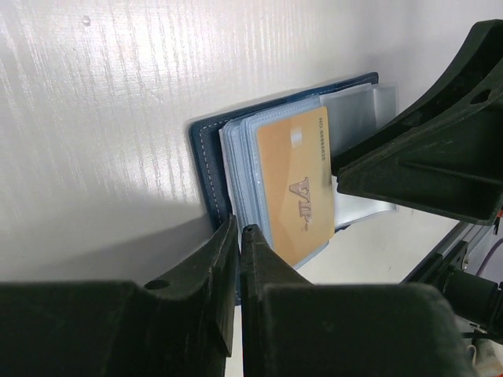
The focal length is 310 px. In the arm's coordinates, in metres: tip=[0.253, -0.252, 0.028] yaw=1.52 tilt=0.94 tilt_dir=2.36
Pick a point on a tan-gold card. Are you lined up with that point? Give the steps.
Tan-gold card: pixel (294, 144)
Where the gripper would land if lowered straight down: (239, 230)
Error right in the image ≈ 0.034 m
Error up in the image ≈ 0.040 m
Image right, in the arm's axes = (cos(yaw), sin(yaw)) = (cos(1.52), sin(1.52)) = (0.051, 0.999)
Image up, in the arm's axes = (-sin(yaw), cos(yaw)) = (-0.999, 0.051)
Move = error right × image right + error up × image up = 0.034 × (0.051, 0.999) + 0.040 × (-0.999, 0.051) = (-0.038, 0.036) m
New position = tip + move = (0.253, -0.252) + (-0.038, 0.036) = (0.215, -0.216) m
Length of the move = √((-0.038)² + 0.036²) = 0.052 m
Lined up (within 0.02 m)? 0.052 ≥ 0.02, so no
